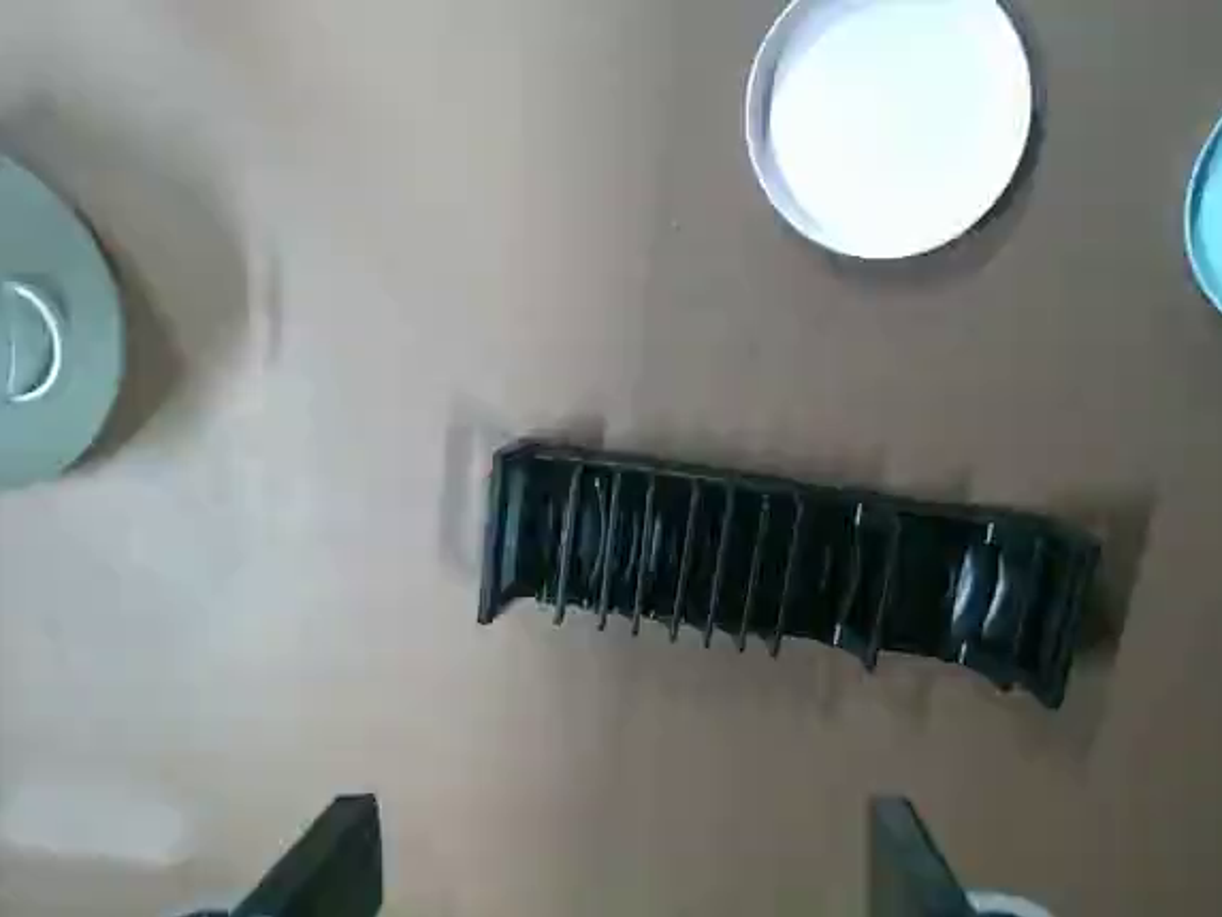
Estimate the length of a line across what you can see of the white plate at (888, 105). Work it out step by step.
Actual size ~ 18.5 cm
Edge pixels: (747, 129), (1028, 129)
Size in the image = 1028 - 747 = 281 px
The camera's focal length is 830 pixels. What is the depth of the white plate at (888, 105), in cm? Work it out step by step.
Depth = focal length * actual size / size in the image = 830 * 18.5 / 281 = 54.6 cm
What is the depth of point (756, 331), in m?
0.584
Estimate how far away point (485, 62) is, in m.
0.559
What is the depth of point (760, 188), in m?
0.566
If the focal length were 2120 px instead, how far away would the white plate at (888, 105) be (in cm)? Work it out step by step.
Depth = focal length * actual size / size in the image = 2120 * 18.5 / 281 = 139.6 cm
